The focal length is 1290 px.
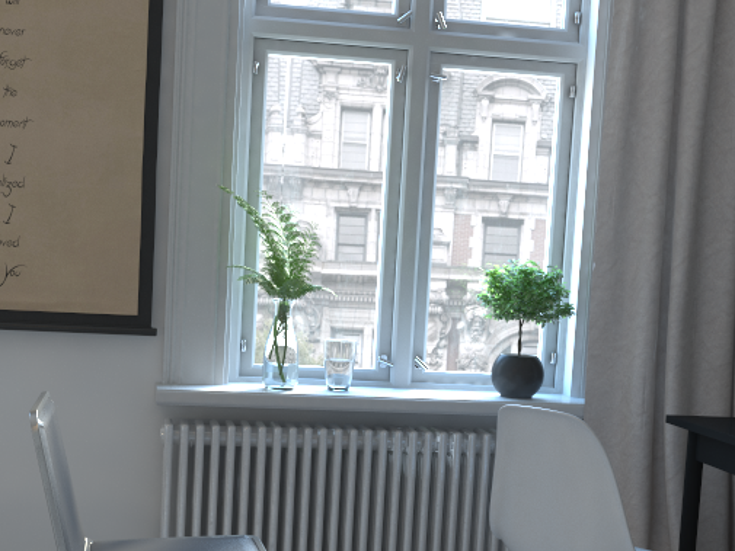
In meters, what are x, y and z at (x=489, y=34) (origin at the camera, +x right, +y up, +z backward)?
(0.36, 0.71, -3.92)

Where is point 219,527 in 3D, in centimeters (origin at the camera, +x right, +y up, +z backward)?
(-43, -73, -371)

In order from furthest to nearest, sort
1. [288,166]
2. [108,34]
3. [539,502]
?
[288,166], [108,34], [539,502]

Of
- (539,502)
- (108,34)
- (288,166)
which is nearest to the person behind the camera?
(539,502)

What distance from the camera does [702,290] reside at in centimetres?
370

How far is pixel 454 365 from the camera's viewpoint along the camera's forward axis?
3.95 meters

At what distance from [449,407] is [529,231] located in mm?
670

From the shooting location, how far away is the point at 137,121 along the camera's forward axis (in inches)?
142

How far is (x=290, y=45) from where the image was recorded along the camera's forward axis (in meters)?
3.82

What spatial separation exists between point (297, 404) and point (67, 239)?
30.9 inches

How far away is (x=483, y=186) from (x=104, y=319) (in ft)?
3.96

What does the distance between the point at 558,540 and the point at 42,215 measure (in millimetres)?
1670

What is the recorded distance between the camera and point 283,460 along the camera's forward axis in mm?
3740

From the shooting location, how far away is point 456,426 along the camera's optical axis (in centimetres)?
383

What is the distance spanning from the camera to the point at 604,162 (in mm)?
3665

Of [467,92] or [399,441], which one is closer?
[399,441]

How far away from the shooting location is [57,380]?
3.62 m

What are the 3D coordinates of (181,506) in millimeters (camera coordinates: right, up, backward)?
(-519, -644, -3546)

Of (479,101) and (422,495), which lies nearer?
(422,495)

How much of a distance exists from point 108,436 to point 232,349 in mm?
439

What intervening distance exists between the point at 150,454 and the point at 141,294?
46 cm

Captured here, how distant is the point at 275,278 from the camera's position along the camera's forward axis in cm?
361

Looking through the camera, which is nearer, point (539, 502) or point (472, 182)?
point (539, 502)
